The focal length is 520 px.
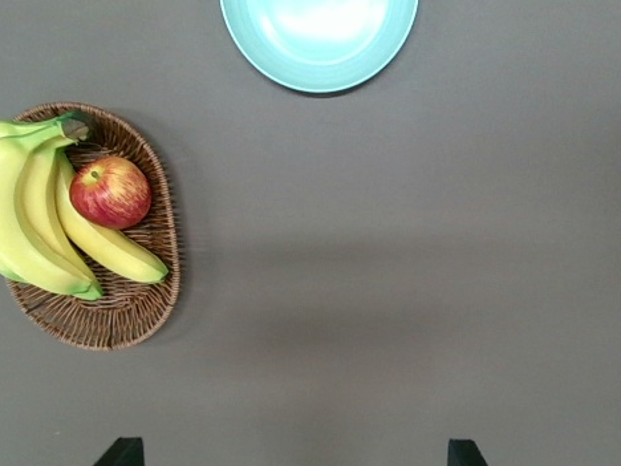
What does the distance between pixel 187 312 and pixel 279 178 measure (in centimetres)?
19.8

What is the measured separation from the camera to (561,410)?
2.017 ft

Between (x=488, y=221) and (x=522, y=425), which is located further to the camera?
(x=522, y=425)

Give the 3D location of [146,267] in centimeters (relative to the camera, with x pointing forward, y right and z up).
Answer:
(56.5, -17.8, -3.8)

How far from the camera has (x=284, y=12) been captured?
53.5cm

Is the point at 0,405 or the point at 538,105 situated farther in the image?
the point at 0,405

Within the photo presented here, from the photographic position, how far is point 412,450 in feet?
2.100

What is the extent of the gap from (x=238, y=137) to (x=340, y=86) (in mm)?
124

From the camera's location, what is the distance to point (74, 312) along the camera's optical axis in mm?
615

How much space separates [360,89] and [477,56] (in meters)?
0.126

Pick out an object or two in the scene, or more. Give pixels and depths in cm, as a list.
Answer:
- pale mint-green plate (319,5): 53.3 cm
- brown wicker basket (101,324): 61.3 cm

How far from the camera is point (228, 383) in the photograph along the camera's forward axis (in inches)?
25.11

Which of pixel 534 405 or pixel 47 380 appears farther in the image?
pixel 47 380

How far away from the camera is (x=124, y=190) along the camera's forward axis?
1.741 feet

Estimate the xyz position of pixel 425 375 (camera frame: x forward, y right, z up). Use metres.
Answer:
(0.616, 0.140, -0.174)

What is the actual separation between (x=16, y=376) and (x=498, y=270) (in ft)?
2.007

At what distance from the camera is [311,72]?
1.785 ft

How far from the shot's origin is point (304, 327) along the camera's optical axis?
0.614m
